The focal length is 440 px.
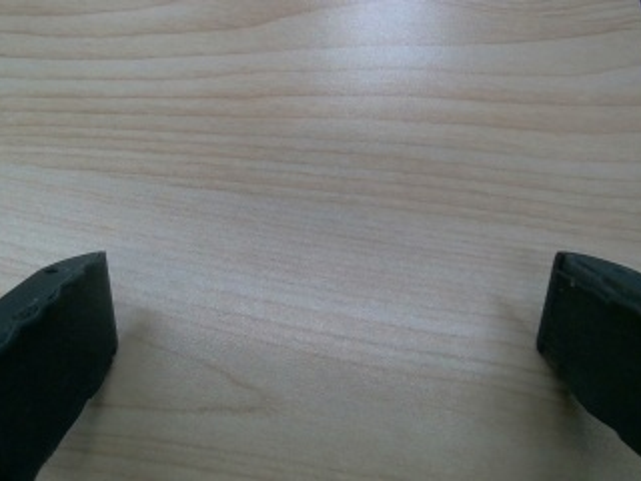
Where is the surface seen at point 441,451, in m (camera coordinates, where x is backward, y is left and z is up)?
(-0.089, -0.024, -0.043)

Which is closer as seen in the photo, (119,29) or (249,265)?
(249,265)

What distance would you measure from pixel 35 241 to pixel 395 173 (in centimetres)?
9.5

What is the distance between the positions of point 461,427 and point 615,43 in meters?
0.14

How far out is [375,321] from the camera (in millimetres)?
101

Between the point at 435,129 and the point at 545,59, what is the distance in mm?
49

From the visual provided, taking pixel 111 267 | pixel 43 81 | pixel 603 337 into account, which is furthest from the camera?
pixel 43 81

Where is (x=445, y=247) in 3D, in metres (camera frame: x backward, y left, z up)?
(-0.110, -0.031, -0.002)

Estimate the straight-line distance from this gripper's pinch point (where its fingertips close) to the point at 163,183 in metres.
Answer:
0.05

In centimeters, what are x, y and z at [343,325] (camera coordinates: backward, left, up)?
(-10.0, -0.5, -1.9)

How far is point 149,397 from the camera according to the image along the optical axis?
9.0 cm

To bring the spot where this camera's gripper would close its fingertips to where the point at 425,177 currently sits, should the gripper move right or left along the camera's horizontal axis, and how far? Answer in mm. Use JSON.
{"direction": "right", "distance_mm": 27}

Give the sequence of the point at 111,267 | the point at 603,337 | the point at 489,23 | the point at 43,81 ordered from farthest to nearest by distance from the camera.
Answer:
the point at 489,23
the point at 43,81
the point at 111,267
the point at 603,337

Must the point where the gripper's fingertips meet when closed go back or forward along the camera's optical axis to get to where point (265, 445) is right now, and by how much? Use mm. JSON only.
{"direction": "back", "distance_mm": 25}

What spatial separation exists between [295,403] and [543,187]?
86 mm

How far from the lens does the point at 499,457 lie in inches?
3.53

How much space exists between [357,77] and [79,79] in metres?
0.09

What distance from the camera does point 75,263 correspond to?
0.243ft

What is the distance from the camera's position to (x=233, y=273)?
0.10 meters

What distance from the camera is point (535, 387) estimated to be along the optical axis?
0.10 meters

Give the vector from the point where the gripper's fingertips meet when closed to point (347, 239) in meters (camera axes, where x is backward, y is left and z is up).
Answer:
(0.003, -0.006, 0.007)

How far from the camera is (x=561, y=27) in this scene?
15.0 centimetres

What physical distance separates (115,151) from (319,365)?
0.263 feet

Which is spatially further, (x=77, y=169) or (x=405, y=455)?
(x=77, y=169)

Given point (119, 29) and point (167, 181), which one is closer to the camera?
point (167, 181)

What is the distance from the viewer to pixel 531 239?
0.370ft

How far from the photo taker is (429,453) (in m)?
0.09
